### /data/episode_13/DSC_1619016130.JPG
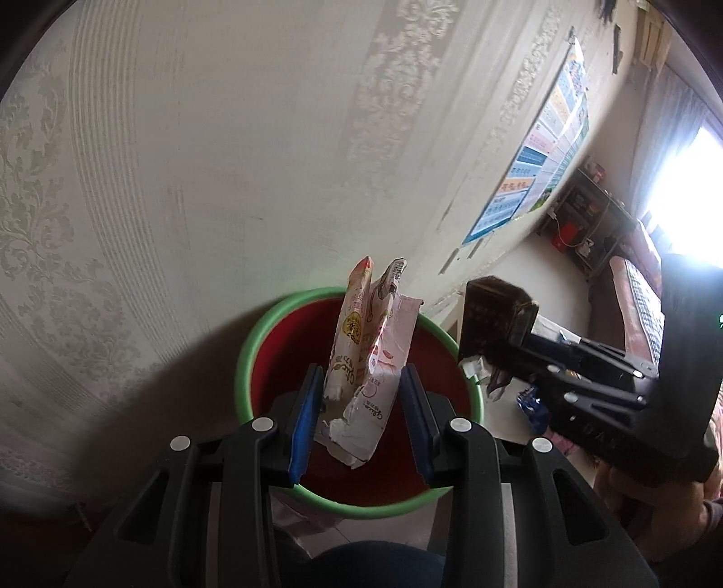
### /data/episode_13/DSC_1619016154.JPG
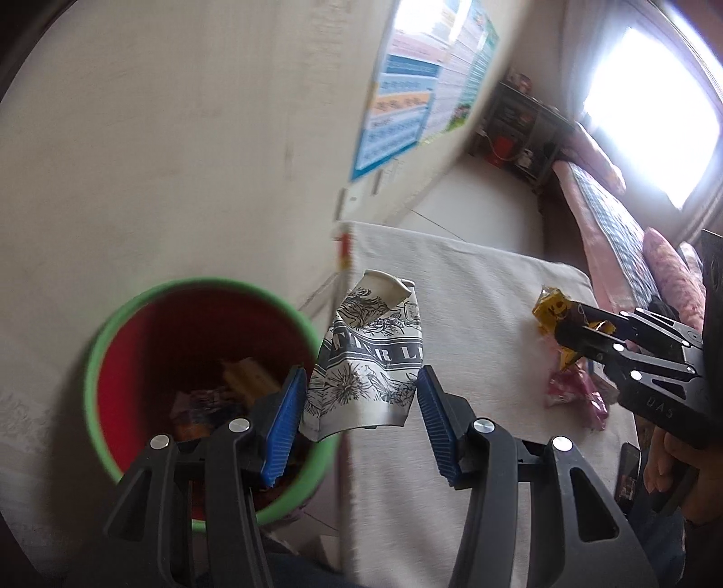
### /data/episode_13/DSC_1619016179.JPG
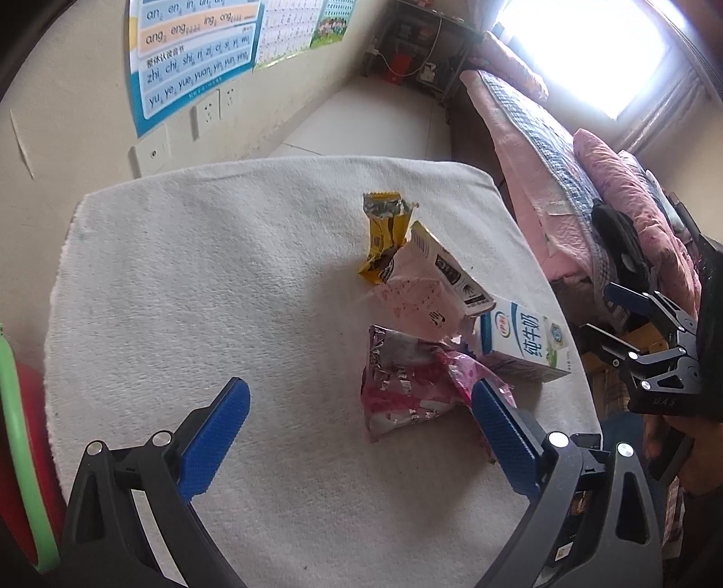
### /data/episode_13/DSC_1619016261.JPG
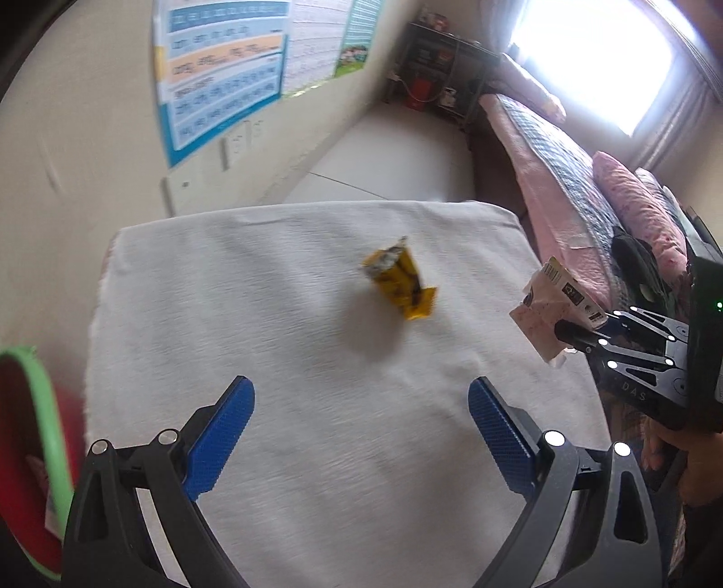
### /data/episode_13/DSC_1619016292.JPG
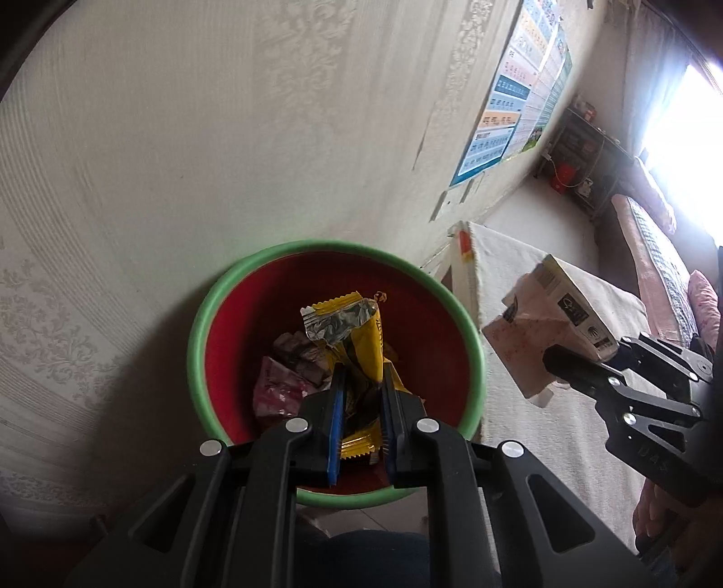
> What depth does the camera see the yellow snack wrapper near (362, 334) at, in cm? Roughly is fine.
10 cm
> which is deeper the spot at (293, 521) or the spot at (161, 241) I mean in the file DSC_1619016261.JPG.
the spot at (161, 241)
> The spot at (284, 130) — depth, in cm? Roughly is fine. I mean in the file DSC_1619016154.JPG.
29 cm
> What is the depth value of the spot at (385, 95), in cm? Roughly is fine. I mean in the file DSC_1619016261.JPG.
164 cm
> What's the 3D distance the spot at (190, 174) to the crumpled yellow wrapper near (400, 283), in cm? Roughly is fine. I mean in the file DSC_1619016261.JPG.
46 cm
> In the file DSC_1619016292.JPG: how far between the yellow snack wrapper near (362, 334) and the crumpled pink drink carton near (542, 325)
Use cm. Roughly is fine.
11 cm
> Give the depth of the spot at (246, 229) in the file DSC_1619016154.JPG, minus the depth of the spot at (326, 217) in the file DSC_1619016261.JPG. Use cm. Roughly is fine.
7 cm
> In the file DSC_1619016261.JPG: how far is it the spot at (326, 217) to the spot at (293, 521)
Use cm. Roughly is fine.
27 cm
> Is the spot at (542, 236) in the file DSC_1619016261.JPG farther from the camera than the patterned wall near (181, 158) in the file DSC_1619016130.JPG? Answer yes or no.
yes
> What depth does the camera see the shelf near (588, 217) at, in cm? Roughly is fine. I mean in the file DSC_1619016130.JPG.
173 cm
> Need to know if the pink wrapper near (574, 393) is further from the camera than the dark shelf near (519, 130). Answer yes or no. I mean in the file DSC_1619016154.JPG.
no
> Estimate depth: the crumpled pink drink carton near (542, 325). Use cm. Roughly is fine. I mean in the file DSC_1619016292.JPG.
14 cm
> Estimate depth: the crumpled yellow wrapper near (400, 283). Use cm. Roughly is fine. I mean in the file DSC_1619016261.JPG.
23 cm
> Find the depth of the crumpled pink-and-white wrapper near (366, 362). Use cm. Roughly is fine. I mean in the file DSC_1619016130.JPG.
11 cm
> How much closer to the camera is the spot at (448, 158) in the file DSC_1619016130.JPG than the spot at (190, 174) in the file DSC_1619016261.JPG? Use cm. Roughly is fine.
12 cm
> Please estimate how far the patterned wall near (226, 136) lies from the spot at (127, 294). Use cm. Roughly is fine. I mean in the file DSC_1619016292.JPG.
14 cm
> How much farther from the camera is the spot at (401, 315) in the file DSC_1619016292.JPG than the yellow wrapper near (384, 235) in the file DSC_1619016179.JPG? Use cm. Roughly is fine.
11 cm
